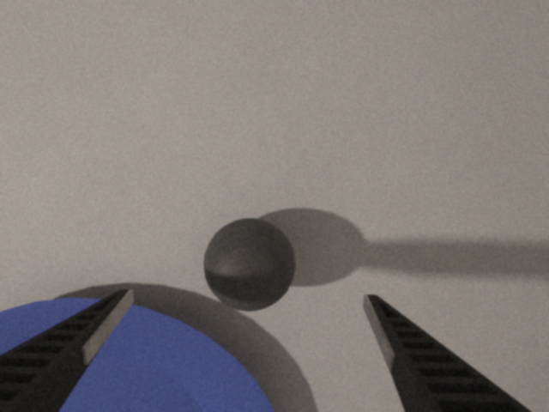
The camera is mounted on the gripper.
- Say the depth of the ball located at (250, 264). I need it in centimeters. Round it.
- Roughly 14 centimeters from the viewpoint.
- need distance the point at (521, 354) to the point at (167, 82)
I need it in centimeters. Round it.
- It comes to 22 centimeters.
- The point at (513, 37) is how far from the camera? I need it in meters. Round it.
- The depth is 0.15 meters.
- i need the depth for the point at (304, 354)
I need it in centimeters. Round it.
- It's roughly 20 centimeters from the lens.
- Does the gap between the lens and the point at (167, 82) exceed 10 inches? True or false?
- false
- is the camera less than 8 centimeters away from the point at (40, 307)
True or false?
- false
